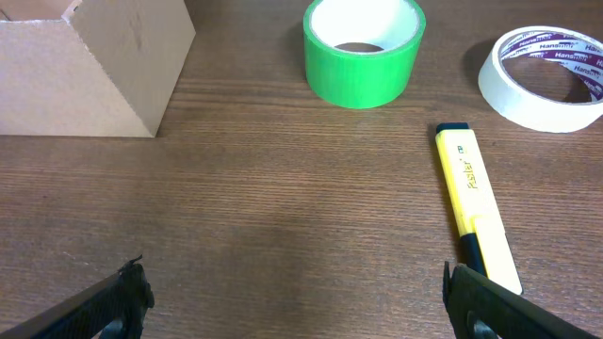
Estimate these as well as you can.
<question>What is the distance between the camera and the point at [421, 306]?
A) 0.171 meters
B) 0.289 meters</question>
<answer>A</answer>
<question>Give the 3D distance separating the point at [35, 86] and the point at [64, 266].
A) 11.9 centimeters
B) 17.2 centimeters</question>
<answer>A</answer>
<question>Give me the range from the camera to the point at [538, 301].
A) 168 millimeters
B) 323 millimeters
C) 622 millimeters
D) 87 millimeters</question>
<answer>A</answer>
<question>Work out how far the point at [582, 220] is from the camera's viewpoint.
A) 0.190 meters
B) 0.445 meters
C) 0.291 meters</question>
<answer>A</answer>
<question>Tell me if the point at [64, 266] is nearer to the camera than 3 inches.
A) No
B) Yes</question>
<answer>A</answer>
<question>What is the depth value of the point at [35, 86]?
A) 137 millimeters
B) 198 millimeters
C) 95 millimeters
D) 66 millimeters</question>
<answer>B</answer>
